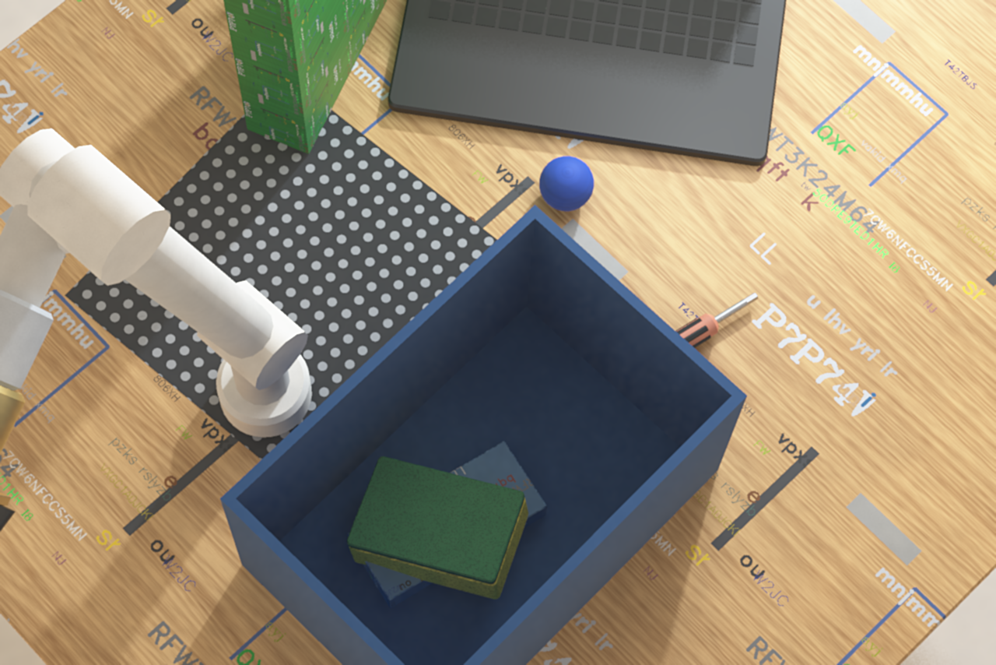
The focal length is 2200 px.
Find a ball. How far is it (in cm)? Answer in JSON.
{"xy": [566, 183], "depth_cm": 168.6}
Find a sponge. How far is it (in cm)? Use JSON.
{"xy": [439, 526], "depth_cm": 157.0}
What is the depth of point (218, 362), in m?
1.671
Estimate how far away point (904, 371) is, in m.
1.682
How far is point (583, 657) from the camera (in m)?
1.597
